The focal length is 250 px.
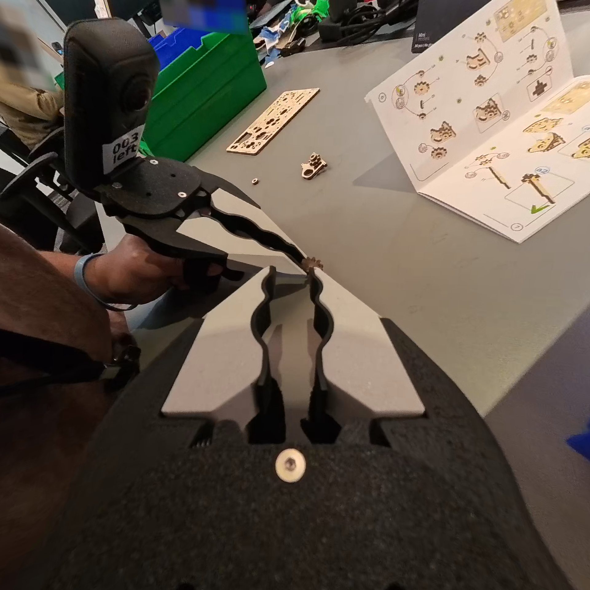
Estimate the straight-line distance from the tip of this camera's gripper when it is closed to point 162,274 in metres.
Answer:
0.124

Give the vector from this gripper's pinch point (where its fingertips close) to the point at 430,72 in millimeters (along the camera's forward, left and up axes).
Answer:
(47, -110, 163)

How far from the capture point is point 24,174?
2.699ft

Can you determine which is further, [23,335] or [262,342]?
[23,335]

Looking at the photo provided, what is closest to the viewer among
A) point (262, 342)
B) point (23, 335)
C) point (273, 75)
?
point (262, 342)

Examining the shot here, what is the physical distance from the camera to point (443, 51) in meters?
0.196

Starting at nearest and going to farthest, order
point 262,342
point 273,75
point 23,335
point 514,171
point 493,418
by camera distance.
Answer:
1. point 262,342
2. point 493,418
3. point 23,335
4. point 514,171
5. point 273,75

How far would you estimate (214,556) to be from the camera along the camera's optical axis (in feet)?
0.128

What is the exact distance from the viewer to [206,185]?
0.209m

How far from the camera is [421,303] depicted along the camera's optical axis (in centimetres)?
16.9

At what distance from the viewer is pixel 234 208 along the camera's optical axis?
0.206 meters

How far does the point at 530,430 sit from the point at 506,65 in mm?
275

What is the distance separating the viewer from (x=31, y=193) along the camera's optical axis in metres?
0.892

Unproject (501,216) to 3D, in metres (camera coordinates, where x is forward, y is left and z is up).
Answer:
(0.176, -0.146, 0.056)

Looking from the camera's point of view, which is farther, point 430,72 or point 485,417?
point 430,72

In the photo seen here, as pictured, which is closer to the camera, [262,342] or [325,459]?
[325,459]

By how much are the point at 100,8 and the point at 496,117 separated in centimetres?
257.4

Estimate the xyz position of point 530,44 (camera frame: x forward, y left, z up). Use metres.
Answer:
(0.202, -0.192, 0.204)

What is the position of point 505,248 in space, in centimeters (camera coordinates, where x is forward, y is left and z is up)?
(16.6, -14.1, 3.1)

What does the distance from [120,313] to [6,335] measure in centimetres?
16.6

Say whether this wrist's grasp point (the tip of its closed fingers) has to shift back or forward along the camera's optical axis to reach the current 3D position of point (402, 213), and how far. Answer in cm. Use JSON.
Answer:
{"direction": "forward", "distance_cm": 6.3}

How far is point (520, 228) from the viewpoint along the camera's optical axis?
167 millimetres

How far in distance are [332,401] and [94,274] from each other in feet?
0.822

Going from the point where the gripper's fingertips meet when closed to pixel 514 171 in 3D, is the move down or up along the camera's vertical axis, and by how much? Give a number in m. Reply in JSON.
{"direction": "up", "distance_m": 0.079}

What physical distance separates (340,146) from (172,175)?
20.7cm

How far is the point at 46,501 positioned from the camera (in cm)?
17.1

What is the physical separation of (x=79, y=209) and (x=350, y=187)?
1.469 m
